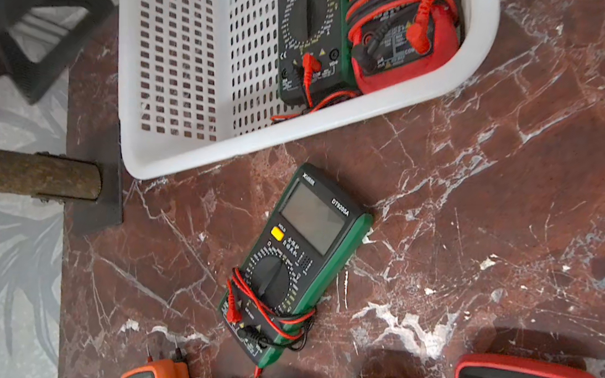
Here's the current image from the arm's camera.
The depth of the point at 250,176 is 43 cm.
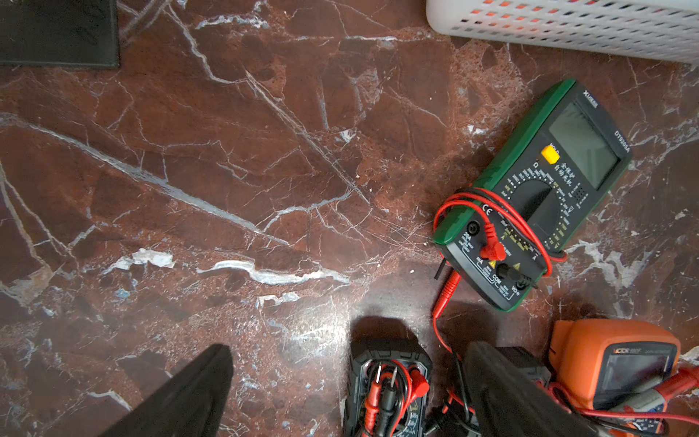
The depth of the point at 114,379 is 20 cm.
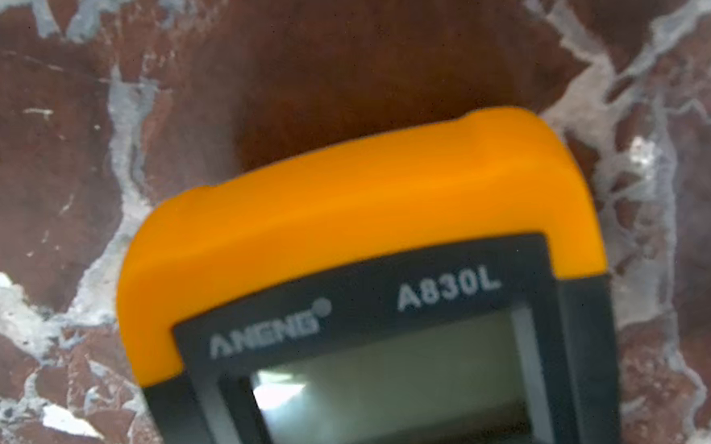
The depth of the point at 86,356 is 14 cm.
